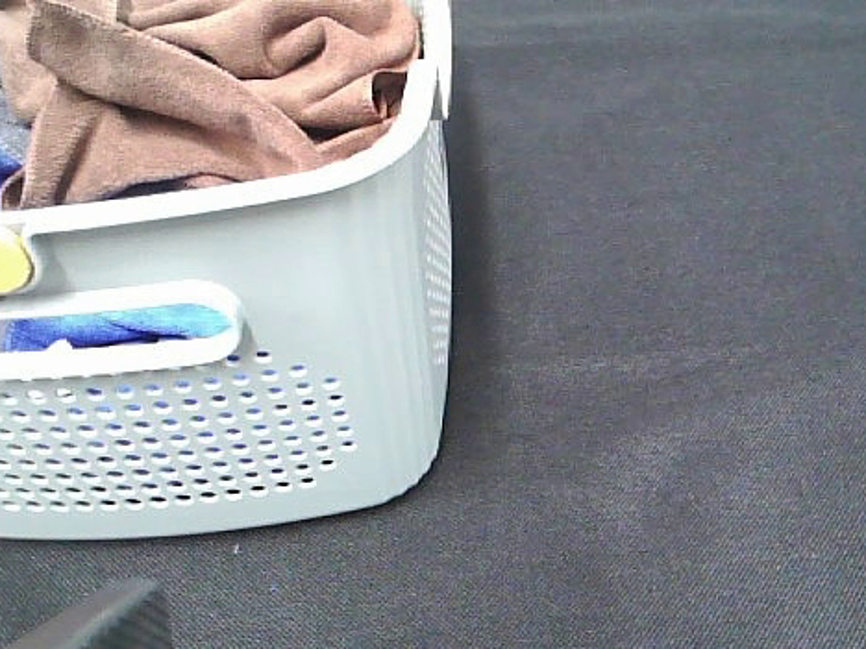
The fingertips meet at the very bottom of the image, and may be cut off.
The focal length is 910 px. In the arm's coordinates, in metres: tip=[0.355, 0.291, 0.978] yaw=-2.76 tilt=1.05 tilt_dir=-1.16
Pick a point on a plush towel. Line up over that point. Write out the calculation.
Plush towel: at (222, 85)
Spot straight below the gripper: below the picture
Offset right in the picture ≈ -0.152 m
Offset up in the picture ≈ 0.346 m
Picture right, in the arm's axes = (cos(yaw), sin(yaw)) = (cos(-2.76), sin(-2.76)) = (-0.928, -0.372)
Picture up, in the arm's axes = (-sin(yaw), cos(yaw)) = (0.372, -0.928)
Move = offset right × picture right + offset up × picture up = -0.152 × (-0.928, -0.372) + 0.346 × (0.372, -0.928) = (0.270, -0.265) m
Target = tip + move = (0.355, 0.291) + (0.270, -0.265) = (0.625, 0.026) m
Distance to move = √(0.270² + (-0.265)²) = 0.378 m
Lined up before moving (within 0.02 m)? 0.378 ≥ 0.02, so no
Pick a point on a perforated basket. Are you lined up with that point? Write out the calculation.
Perforated basket: at (346, 315)
Spot straight below the gripper: below the picture
Offset right in the picture ≈ -0.068 m
Offset up in the picture ≈ 0.176 m
Picture right, in the arm's axes = (cos(yaw), sin(yaw)) = (cos(-2.76), sin(-2.76)) = (-0.928, -0.372)
Picture up, in the arm's axes = (-sin(yaw), cos(yaw)) = (0.372, -0.928)
Move = offset right × picture right + offset up × picture up = -0.068 × (-0.928, -0.372) + 0.176 × (0.372, -0.928) = (0.129, -0.138) m
Target = tip + move = (0.355, 0.291) + (0.129, -0.138) = (0.484, 0.153) m
Distance to move = √(0.129² + (-0.138)²) = 0.189 m
Lined up (within 0.02 m)? 0.189 ≥ 0.02, so no
